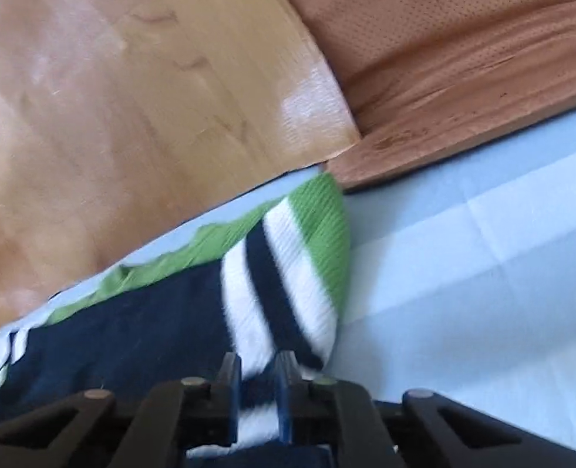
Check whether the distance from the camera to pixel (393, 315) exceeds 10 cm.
Yep
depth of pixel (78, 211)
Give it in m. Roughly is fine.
0.48 m
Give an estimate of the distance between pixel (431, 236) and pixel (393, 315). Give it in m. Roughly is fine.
0.06 m
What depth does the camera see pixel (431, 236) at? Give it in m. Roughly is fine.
0.24 m
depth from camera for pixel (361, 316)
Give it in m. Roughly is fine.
0.22 m
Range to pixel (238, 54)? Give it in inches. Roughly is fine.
15 in
